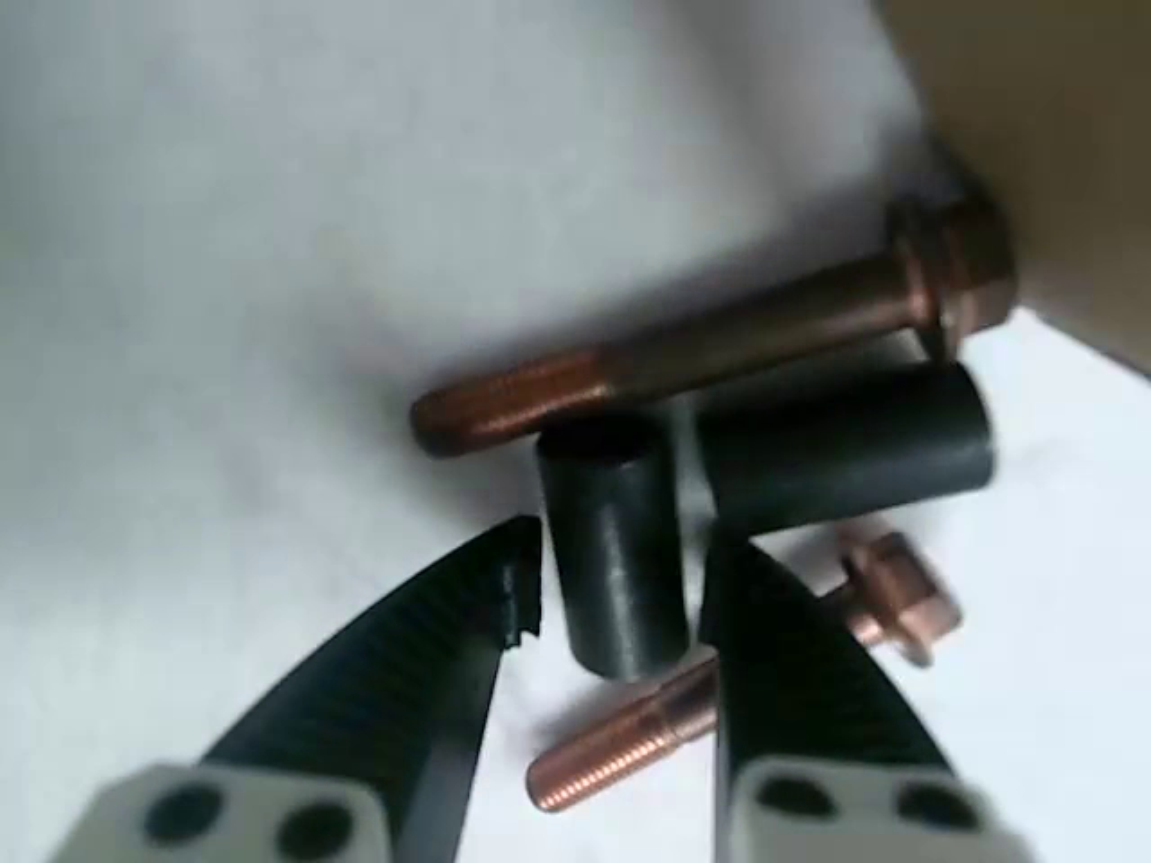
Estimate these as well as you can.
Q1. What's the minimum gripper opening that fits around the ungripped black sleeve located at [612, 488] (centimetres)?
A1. 1.7 cm

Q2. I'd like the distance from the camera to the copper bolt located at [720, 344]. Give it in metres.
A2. 0.102 m

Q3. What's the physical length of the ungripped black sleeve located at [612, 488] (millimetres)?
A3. 38 mm

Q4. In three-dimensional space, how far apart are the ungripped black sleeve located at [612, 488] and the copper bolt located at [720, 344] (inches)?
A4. 0.9 in

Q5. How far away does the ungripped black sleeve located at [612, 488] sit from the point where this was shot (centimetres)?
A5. 10.3 cm

